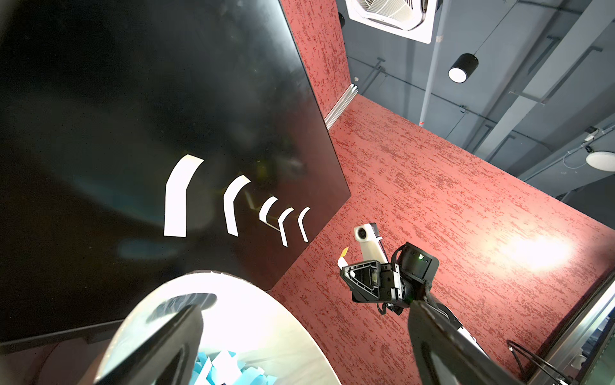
Compute the depth of point [226, 234] in camera coordinates. Answer in centimetres. Return JSON.
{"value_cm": 30.7}

Determine whether point [358, 355] is positioned at a distance of less than 200 cm from the camera. Return JSON.
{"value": true}

From the camera, how far is point [518, 245], in centimetres? Return JSON.
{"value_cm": 69.2}

I'd like the distance from the camera to point [107, 73]. Answer in centimetres. Return JSON.
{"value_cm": 12.9}

Judge whether point [395, 362] lies more than 35 cm away from the camera. Return JSON.
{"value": true}

checking depth order, point [196, 332] or point [291, 130] nearer the camera? Return JSON.
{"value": "point [196, 332]"}

need distance point [358, 355] to point [196, 332]
Answer in centimetres. Return JSON.
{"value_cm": 88.0}

